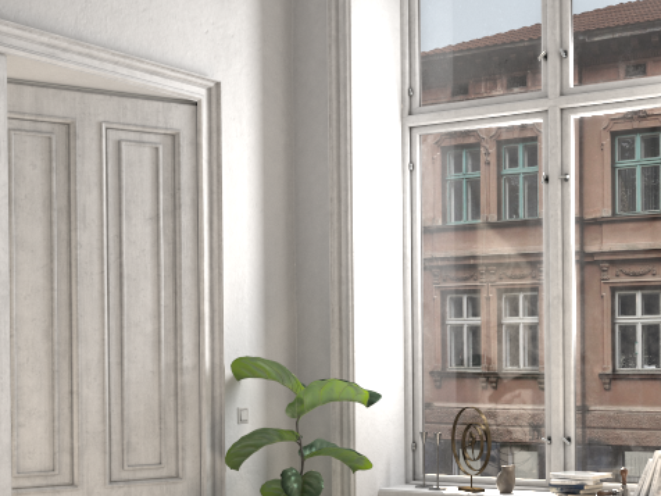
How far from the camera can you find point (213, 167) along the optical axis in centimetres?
590

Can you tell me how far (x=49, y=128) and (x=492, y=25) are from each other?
2304mm

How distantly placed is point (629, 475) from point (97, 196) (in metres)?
2.80

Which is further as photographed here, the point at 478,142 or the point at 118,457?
the point at 478,142

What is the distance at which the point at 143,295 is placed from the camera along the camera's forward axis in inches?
224

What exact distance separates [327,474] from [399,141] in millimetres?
1798

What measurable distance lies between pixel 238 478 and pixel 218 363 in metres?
0.58

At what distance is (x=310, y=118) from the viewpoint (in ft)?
21.0

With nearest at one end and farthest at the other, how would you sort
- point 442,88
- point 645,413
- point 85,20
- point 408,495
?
point 85,20, point 645,413, point 408,495, point 442,88

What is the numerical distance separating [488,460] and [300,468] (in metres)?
1.00

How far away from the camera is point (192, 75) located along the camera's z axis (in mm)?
5806

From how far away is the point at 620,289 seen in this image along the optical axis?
19.3 feet

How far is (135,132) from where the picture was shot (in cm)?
574

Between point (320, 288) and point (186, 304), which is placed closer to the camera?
point (186, 304)

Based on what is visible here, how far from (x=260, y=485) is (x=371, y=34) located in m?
2.36

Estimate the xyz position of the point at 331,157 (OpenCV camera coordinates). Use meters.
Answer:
(0.01, -0.45, 6.26)

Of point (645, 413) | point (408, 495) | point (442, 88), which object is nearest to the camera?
point (645, 413)

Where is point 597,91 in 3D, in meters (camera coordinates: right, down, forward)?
(1.30, -0.76, 6.00)

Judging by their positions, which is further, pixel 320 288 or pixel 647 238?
pixel 320 288

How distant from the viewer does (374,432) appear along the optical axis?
6249 mm

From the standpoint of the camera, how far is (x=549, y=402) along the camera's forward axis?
19.8ft

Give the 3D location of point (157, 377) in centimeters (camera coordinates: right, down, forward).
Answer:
(-79, 59, 570)

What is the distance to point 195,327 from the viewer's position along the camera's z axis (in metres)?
5.79
